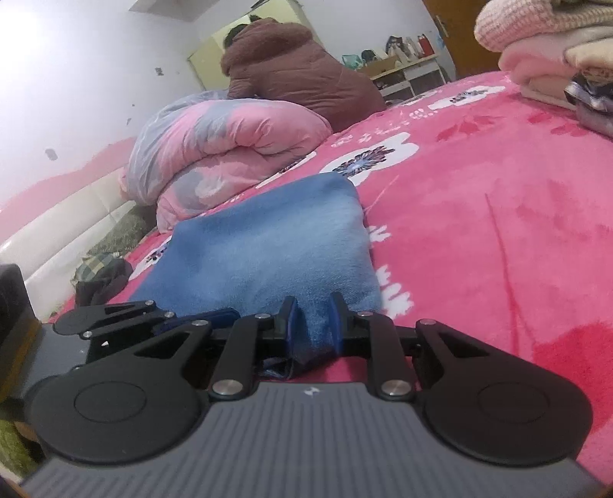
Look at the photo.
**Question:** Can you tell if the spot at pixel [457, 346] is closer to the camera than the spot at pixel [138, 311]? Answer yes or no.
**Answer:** yes

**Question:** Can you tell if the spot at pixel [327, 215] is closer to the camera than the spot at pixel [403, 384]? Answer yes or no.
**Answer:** no

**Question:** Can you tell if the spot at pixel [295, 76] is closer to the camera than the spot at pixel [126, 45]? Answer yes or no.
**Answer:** yes

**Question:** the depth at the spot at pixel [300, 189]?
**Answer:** ~29.4 centimetres

